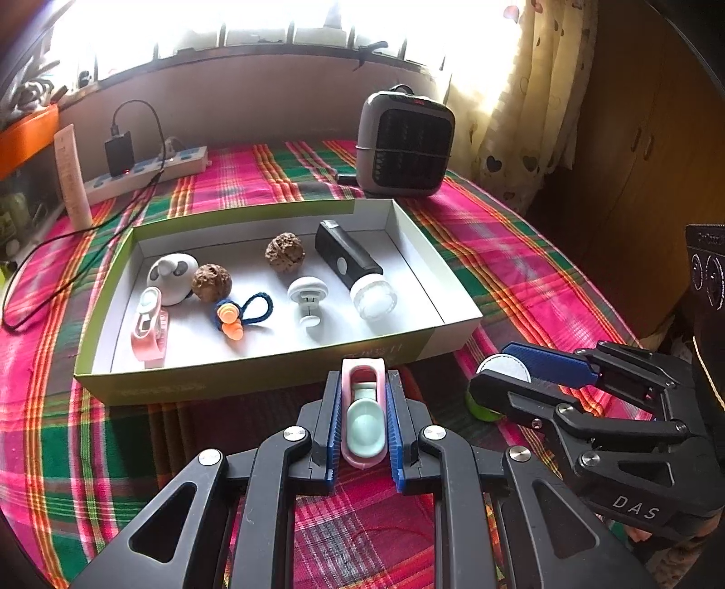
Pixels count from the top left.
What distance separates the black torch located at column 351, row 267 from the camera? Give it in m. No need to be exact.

It's about 0.19 m away.

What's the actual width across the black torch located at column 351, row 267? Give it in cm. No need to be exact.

3 cm

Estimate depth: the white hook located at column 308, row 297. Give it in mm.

171 mm, roughly.

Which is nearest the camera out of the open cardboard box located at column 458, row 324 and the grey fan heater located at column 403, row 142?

The open cardboard box sits closer.

